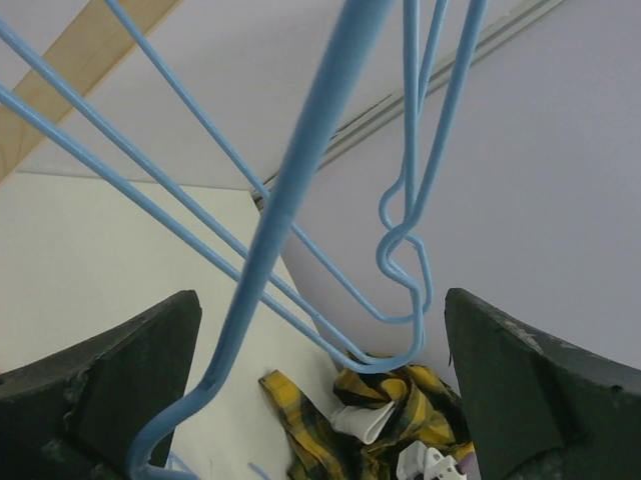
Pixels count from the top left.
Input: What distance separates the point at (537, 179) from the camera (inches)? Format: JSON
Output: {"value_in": 28.1}
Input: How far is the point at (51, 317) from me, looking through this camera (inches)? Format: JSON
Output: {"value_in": 17.0}
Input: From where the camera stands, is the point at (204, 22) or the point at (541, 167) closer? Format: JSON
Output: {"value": "point at (204, 22)"}
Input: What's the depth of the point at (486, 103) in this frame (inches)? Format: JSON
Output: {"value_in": 29.1}
